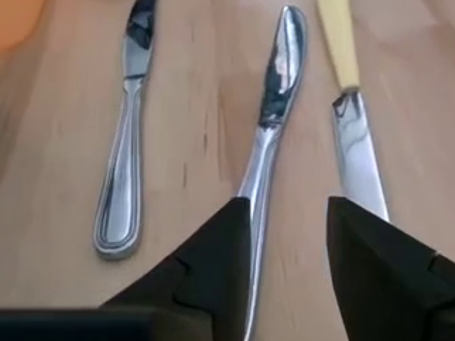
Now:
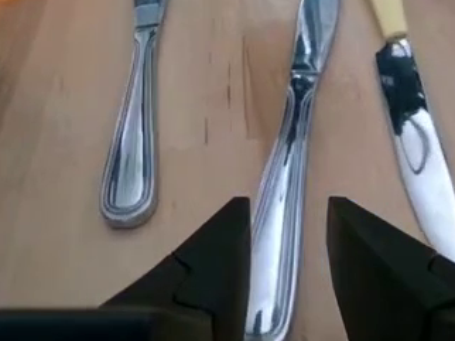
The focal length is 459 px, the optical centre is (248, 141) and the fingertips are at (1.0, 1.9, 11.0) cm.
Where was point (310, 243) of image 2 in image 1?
[269, 269]
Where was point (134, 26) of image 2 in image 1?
[123, 76]
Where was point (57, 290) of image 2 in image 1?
[55, 304]
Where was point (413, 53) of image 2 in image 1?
[364, 104]
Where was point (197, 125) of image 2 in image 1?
[177, 169]
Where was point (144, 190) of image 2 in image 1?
[131, 226]
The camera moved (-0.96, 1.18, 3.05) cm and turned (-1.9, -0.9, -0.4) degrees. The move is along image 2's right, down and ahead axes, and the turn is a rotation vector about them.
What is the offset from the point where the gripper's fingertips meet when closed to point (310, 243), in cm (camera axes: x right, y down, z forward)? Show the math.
Same point in image 1: (269, 269)
Lens distortion: small
Without the rotation = (269, 269) rotated by (1.9, 0.9, 0.4) degrees = (275, 253)
Disparity in x = 275 − 310 = -35 px
Pixels from centre = 275 − 248 = 27 px
Depth = (focal length × move right − pixels from centre × move ahead) / disparity = (459 × (-0.96) − 27 × 3.05) / (-35) = (-440.64 − 82.35) / (-35) = -522.99 / (-35) = 14.9 cm
Right of the camera = (x − centre x) × depth / focal length = (310 − 248) × 14.9 / 459 = 2.0 cm
Down from the camera = (y − centre y) × depth / focal length = (243 − 141) × 14.9 / 459 = 3.3 cm
From the fingertips = (right, down, depth) − fingertips = (2.0, 3.3, 14.9) − (1.0, 1.9, 11.0) = (1.0, 1.4, 3.9) cm
If I closed now, would that point be between the fingertips? no
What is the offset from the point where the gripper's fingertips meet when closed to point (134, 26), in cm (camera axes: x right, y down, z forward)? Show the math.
Same point in image 1: (123, 76)
Lens distortion: small
Without the rotation = (123, 76) rotated by (1.9, 0.9, 0.4) degrees = (131, 60)
Disparity in y = 60 − 26 = 34 px
Pixels from centre = 60 − 141 = -81 px
Depth = (focal length × move down − pixels from centre × move ahead) / disparity = (459 × 1.18 − (-81) × 3.05) / 34 = (541.62 − (-247.05)) / 34 = 788.67 / 34 = 23.2 cm
Right of the camera = (x − centre x) × depth / focal length = (134 − 248) × 23.2 / 459 = -5.8 cm
Down from the camera = (y − centre y) × depth / focal length = (26 − 141) × 23.2 / 459 = -5.8 cm
From the fingertips = (right, down, depth) − fingertips = (-5.8, -5.8, 23.2) − (1.0, 1.9, 11.0) = (-6.8, -7.7, 12.2) cm
If I closed now, would that point be between the fingertips? no
